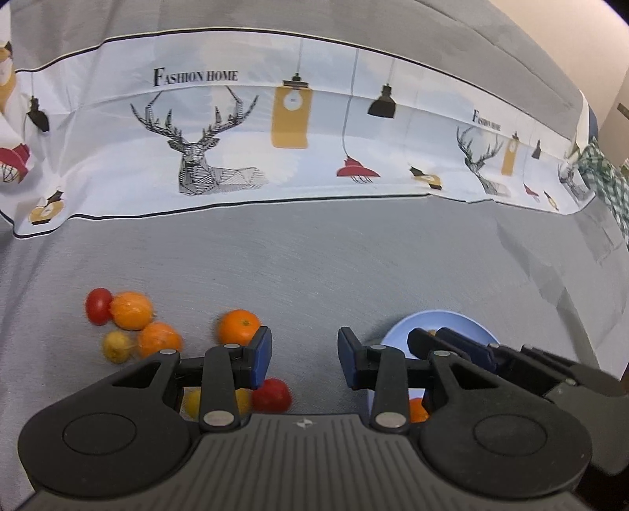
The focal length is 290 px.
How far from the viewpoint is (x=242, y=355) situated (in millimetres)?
104

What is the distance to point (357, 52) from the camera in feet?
1.272

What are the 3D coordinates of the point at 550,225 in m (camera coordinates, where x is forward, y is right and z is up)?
(0.592, 0.669, 0.102)

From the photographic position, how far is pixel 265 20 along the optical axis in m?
0.314

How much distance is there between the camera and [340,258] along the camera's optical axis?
1.135ft

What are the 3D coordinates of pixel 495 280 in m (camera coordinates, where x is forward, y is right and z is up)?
(0.390, 0.294, -0.027)

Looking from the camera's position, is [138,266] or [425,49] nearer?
[138,266]

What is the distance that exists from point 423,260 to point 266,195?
229 mm

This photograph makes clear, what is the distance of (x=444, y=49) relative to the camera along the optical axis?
404 mm

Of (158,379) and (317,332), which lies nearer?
(158,379)

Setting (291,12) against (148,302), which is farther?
(291,12)

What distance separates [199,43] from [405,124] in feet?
1.300

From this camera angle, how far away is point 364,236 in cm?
37.6

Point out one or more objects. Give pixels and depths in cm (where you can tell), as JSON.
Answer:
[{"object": "white band", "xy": [315, 130]}, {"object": "grey cloth", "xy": [315, 256], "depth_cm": 33.9}]

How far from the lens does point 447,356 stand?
0.089 meters

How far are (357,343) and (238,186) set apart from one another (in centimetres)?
31.8

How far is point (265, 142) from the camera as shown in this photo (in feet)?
1.442

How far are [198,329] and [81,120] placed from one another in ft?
1.180
